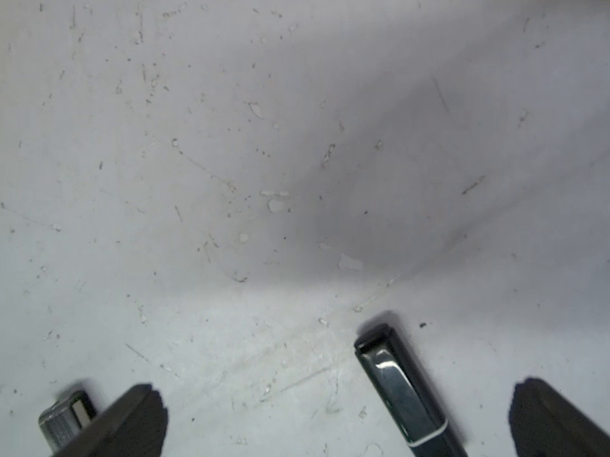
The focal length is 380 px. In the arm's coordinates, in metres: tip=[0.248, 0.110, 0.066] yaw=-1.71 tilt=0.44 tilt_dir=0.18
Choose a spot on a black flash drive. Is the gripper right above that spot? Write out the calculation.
Black flash drive: at (382, 354)
Going straight down, the gripper lands at: (356, 320)
Gap right in the image ≈ 0.011 m
Gap up in the image ≈ -0.009 m
Image right, in the arm's axes = (cos(yaw), sin(yaw)) = (cos(-1.71), sin(-1.71)) = (-0.139, -0.990)
Image up, in the arm's axes = (-sin(yaw), cos(yaw)) = (0.990, -0.139)
Move = gap right * image right + gap up * image up = 0.011 * (-0.139, -0.990) + (-0.009) * (0.990, -0.139) = (-0.010, -0.010) m
Goal = tip + move = (0.248, 0.110) + (-0.010, -0.010) = (0.238, 0.100) m
Distance to move = sqrt((-0.010)^2 + (-0.010)^2) = 0.014 m
Lined up (within 0.02 m)? 0.014 < 0.02, so yes
